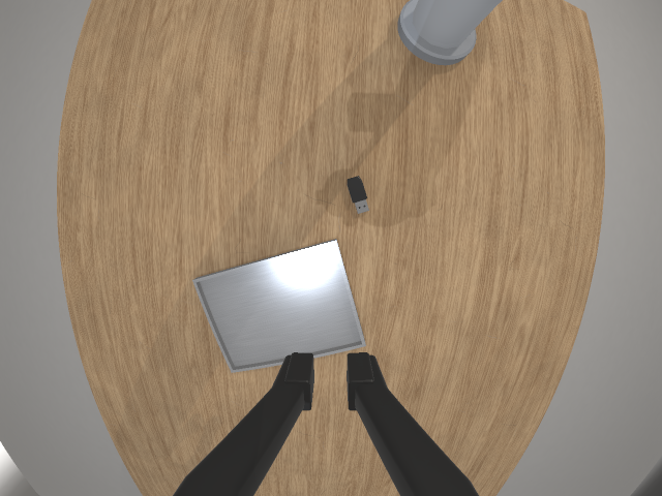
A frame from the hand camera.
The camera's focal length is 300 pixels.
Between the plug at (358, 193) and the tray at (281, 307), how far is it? roughly 5.8 inches
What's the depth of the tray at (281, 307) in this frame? roughly 12.7 inches
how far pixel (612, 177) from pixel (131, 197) roughly 62.8 inches
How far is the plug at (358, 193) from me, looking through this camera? roughly 11.5 inches
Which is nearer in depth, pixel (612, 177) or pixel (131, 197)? pixel (131, 197)
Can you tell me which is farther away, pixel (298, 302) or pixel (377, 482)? pixel (377, 482)
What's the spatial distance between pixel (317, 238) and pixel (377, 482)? roughly 16.4 inches
